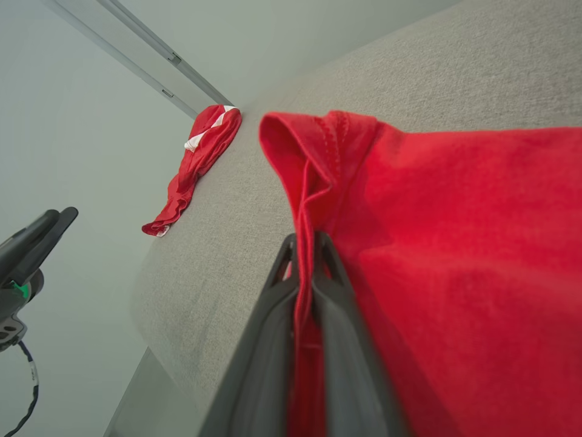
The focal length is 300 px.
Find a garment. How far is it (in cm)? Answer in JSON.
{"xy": [216, 123], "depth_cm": 51.4}
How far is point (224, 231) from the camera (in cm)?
35.1
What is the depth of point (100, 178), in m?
0.758
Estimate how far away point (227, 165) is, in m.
0.442
